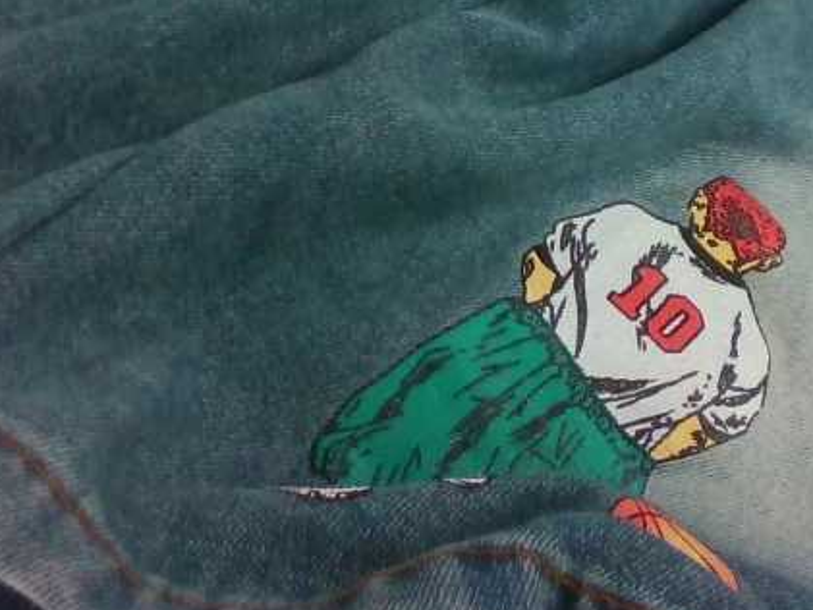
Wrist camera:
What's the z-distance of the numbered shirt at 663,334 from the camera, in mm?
About 256 mm.
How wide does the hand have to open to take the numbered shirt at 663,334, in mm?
Somewhere near 56 mm.
